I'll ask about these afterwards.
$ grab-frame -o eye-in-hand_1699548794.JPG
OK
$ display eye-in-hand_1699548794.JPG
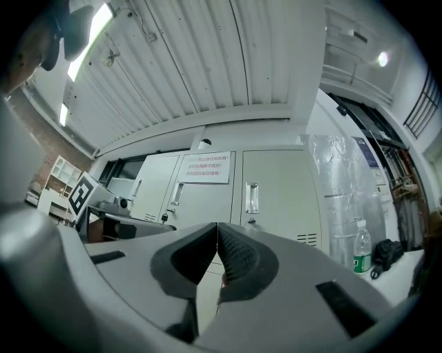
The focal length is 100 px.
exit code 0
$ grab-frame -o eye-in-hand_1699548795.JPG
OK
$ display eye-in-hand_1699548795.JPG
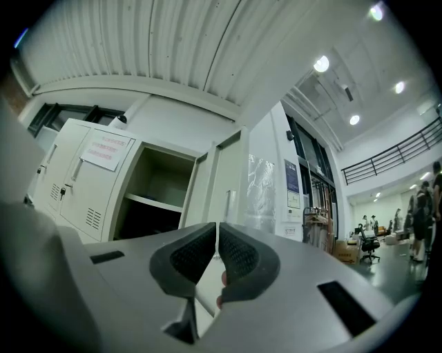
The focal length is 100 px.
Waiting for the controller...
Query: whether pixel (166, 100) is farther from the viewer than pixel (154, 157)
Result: Yes.
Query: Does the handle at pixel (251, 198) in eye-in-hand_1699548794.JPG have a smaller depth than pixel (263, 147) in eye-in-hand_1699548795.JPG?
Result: Yes.
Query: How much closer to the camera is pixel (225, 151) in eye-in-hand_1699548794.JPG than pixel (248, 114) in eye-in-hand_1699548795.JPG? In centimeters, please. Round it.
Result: 59
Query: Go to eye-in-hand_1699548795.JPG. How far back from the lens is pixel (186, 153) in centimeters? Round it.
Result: 42
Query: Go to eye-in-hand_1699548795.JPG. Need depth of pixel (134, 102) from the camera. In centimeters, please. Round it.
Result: 83
